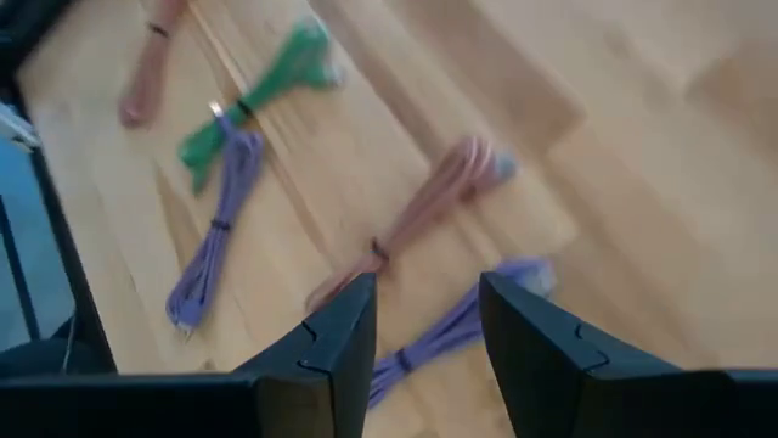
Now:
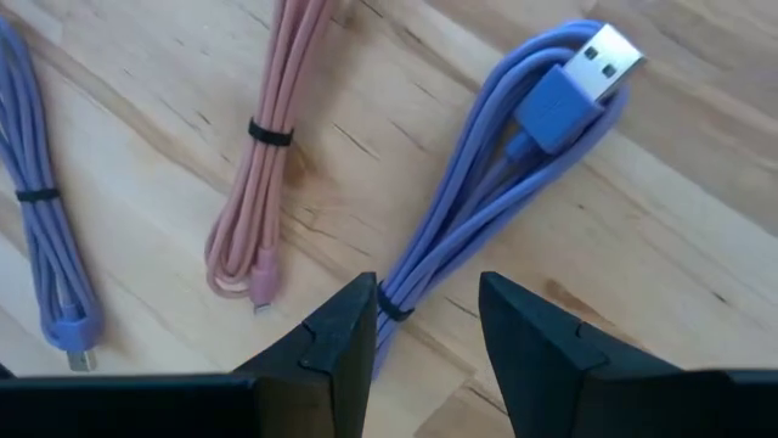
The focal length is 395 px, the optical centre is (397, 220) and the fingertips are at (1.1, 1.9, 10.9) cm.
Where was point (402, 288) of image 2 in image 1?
[415, 354]
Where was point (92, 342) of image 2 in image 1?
[197, 324]
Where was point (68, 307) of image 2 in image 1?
[198, 295]
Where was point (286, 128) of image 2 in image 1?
[390, 250]
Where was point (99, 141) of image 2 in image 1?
[273, 212]
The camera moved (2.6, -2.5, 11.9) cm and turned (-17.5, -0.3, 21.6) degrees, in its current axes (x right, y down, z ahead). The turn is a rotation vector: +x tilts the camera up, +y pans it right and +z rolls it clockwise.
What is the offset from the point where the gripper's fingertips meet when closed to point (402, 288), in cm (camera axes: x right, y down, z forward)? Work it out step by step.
Match in image 1: (415, 354)
Lens distortion: small
Without the rotation = (415, 354) rotated by (17.5, 0.3, -21.6) degrees = (440, 216)
Parallax in y = 216 − 288 = -72 px
Pixels from centre = 216 − 220 = -4 px
Depth = (focal length × move down − pixels from centre × move ahead) / parallax = (395 × (-2.5) − (-4) × 11.9) / (-72) = (-987.5 − (-47.6)) / (-72) = -939.9 / (-72) = 13.1 cm
Right of the camera = (x − centre x) × depth / focal length = (402 − 397) × 13.1 / 395 = 0.2 cm
Down from the camera = (y − centre y) × depth / focal length = (288 − 220) × 13.1 / 395 = 2.3 cm
Offset = (right, down, depth) − fingertips = (0.2, 2.3, 13.1) − (1.1, 1.9, 10.9) = (-0.9, 0.4, 2.2) cm
Would the fingertips close on that exact spot? no
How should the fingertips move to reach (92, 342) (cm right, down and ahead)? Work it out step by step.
Match in image 1: (197, 324)
Lens distortion: small
Without the rotation = (197, 324) rotated by (17.5, 0.3, -21.6) degrees = (238, 265)
Parallax in x = 238 − 92 = 146 px
Pixels from centre = 238 − 397 = -159 px
Depth = (focal length × move right − pixels from centre × move ahead) / parallax = (395 × 2.6 − (-159) × 11.9) / 146 = (1027 − (-1892.1)) / 146 = 2919.1 / 146 = 20.0 cm
Right of the camera ≈ -15.7 cm
Down from the camera ≈ 6.2 cm
Offset = (right, down, depth) − fingertips = (-15.7, 6.2, 20.0) − (1.1, 1.9, 10.9) = (-16.8, 4.3, 9.1) cm
Would the fingertips close on that exact spot? no
